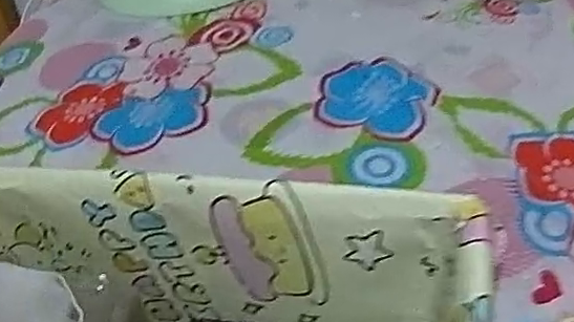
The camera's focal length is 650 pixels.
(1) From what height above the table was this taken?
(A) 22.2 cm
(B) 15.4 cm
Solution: A
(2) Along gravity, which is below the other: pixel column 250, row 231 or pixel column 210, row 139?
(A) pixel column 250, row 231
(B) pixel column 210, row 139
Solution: B
